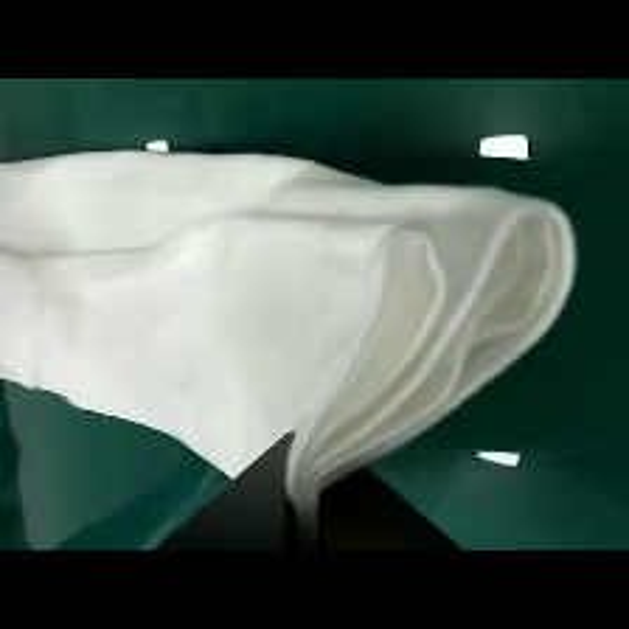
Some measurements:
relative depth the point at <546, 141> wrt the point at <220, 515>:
11.1 centimetres.
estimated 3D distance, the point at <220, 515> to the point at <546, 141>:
18.6 centimetres.
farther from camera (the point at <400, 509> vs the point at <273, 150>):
The point at <273, 150>.
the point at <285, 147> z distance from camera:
26.4 centimetres.
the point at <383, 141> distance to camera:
24.9 centimetres.
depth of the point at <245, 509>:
11.9 centimetres.
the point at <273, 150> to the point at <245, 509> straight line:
18.5 centimetres.
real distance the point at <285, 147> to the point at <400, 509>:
18.4 centimetres.
